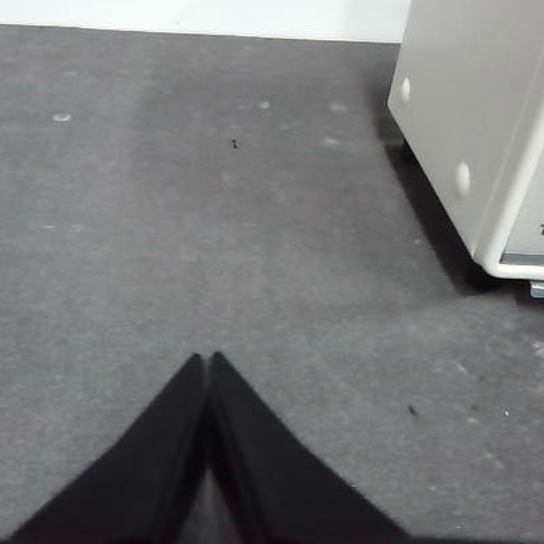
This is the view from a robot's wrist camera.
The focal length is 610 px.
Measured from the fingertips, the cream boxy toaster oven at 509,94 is 22.2 cm away.
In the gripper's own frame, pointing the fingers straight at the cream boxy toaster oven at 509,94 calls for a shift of 13.5 cm to the right and 2.9 cm up.
